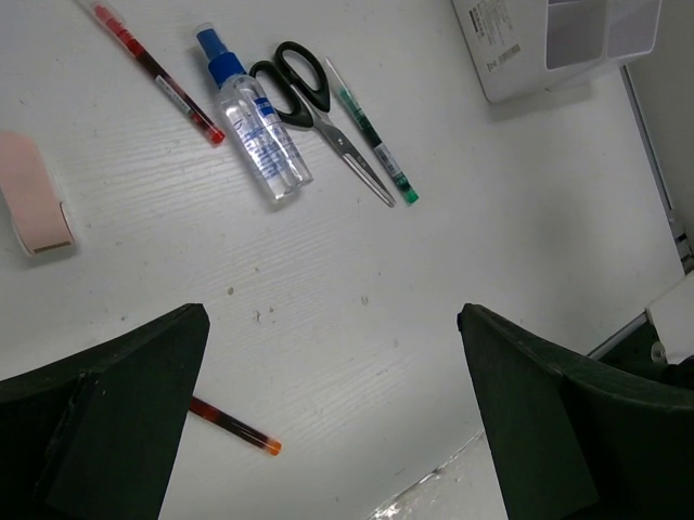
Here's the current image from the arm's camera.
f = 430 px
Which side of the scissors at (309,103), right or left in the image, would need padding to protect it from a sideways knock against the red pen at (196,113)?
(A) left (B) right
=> (A)
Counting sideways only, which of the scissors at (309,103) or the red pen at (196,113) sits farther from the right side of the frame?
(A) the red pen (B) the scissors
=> (A)
